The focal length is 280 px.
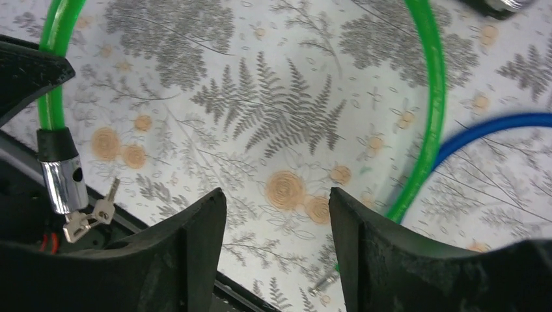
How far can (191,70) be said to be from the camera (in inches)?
11.65

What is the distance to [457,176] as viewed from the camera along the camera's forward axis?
25.0cm

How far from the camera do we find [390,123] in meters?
0.259

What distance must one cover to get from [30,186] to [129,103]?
0.552 ft

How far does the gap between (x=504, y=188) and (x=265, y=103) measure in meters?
0.229

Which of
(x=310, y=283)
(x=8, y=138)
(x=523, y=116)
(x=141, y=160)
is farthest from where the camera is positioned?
(x=8, y=138)

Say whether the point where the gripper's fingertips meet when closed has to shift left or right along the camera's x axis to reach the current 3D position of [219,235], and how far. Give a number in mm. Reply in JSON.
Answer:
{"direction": "left", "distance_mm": 27}

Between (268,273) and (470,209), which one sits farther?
(268,273)

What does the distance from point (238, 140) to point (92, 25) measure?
0.219m

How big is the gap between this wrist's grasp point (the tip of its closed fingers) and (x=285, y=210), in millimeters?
139

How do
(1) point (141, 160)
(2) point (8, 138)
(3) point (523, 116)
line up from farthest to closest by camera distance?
1. (2) point (8, 138)
2. (1) point (141, 160)
3. (3) point (523, 116)

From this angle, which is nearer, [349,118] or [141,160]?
[349,118]

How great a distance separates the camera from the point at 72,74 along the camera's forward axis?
0.560 feet

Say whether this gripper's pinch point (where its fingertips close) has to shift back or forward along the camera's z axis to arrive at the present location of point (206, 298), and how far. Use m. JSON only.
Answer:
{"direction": "back", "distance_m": 0.039}

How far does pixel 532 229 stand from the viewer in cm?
24.0

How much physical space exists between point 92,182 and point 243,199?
0.615ft

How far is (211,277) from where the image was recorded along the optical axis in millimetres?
118

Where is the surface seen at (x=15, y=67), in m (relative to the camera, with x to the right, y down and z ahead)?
(-0.138, -0.048, 0.147)

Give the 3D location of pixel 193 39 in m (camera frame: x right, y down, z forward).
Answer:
(-0.089, -0.126, 0.293)

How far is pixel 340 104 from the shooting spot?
0.876ft

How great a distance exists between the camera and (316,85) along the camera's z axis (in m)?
0.271

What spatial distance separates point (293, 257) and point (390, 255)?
0.230 m

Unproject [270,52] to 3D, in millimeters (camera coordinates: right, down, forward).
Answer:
(-8, -106, 278)

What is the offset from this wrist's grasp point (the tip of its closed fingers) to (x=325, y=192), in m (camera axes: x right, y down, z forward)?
(0.047, 0.014, 0.125)

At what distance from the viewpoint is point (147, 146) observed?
1.022 ft

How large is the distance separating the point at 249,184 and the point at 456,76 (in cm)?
21.6

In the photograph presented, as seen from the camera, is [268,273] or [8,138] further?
[8,138]
